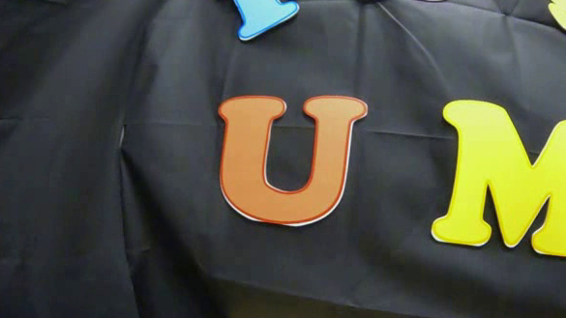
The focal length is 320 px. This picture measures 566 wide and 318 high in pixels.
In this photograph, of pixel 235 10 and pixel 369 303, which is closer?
pixel 369 303

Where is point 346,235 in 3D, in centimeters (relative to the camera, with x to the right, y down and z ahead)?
(11.5, 15.4, 53.1)

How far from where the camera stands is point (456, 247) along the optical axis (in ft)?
1.472

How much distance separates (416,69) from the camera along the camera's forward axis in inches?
20.38

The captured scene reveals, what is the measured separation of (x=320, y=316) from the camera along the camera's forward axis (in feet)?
1.767

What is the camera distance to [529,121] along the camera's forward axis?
41.7 cm

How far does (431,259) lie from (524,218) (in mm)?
193

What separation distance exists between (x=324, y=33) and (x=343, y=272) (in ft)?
1.812

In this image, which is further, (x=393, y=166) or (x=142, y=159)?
(x=142, y=159)

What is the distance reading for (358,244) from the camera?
52.0cm

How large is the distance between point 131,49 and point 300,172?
0.590m

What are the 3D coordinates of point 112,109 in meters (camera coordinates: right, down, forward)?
(-0.418, -0.162, 0.683)

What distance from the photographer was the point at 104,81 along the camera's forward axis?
66.2cm

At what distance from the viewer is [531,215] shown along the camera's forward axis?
1.313 ft

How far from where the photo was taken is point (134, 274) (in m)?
0.670

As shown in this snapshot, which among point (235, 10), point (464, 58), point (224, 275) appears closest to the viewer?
point (464, 58)

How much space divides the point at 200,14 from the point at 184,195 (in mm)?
550

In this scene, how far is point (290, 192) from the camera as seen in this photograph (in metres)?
0.581

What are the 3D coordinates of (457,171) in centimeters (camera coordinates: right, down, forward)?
(28.9, 1.1, 46.3)

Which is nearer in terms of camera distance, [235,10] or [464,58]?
[464,58]

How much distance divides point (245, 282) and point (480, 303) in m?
0.478

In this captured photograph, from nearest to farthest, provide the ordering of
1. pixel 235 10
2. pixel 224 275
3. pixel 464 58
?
pixel 464 58 < pixel 224 275 < pixel 235 10

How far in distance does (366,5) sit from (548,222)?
0.601 meters
